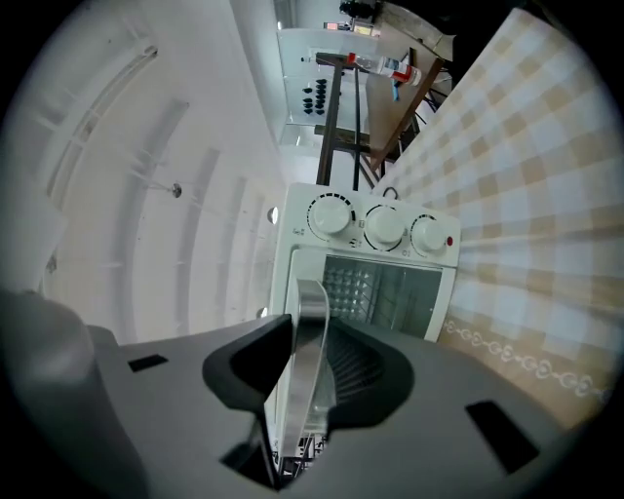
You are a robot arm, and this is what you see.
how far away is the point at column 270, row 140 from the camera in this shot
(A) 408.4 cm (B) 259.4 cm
B
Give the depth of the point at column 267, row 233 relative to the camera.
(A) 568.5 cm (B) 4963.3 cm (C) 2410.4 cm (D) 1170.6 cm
A
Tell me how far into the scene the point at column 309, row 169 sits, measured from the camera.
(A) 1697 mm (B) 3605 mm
B
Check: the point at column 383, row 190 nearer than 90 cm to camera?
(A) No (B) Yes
B
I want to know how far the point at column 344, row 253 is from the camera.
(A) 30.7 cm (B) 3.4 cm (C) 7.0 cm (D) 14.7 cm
D
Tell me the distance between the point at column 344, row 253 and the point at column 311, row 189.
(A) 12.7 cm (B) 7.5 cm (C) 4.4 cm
B
